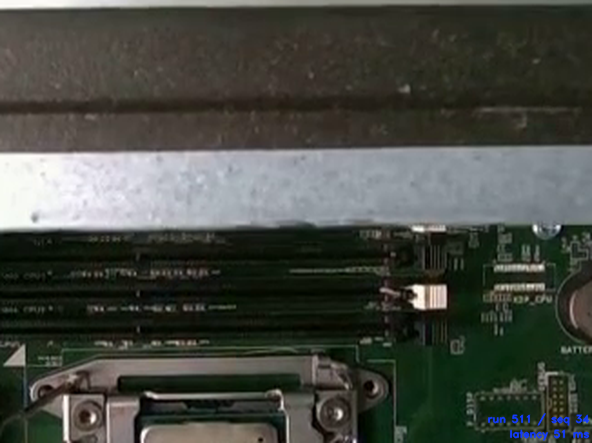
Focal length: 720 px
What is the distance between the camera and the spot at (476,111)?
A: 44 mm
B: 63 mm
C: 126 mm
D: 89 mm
B
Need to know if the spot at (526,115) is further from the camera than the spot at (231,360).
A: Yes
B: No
B
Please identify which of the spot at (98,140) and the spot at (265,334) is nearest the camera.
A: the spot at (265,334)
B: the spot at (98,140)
B
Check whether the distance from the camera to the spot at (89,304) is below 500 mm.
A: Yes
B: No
A
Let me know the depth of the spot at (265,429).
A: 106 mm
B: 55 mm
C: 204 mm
C
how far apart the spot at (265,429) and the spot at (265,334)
26 mm.
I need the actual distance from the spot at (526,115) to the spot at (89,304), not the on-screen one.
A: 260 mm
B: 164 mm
B
